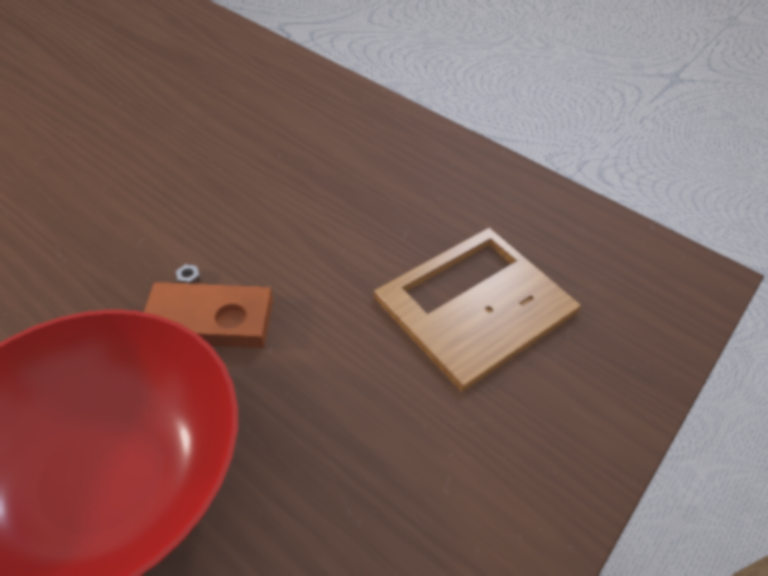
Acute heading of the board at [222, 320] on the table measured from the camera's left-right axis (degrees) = 1 degree
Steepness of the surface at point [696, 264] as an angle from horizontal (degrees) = 0 degrees
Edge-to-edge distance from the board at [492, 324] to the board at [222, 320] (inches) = 3 inches
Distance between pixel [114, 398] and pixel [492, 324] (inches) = 11 inches
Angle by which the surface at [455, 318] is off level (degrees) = 0 degrees
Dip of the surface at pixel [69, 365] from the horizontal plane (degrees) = 51 degrees
